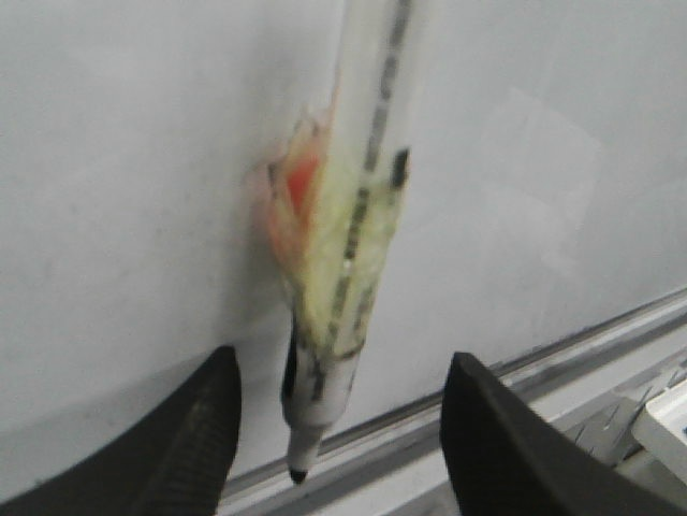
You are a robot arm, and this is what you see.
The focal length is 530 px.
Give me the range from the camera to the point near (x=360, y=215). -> About 0.088 m
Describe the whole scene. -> A long, pale yellow object with a reddish patch and a dark tip is in front of a smooth grey surface. Two dark, blurry gripper fingers show at the bottom edge. A light-coloured rail or ledge runs diagonally behind them, with part of a white object at the lower right.
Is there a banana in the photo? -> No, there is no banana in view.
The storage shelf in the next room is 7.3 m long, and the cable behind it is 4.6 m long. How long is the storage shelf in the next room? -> 7.3 m
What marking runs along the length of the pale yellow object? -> A broken line of dark dashes runs along it.
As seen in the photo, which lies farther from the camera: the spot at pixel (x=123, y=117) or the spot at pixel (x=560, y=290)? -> The spot at pixel (x=560, y=290)
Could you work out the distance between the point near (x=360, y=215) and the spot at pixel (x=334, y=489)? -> About 0.151 m
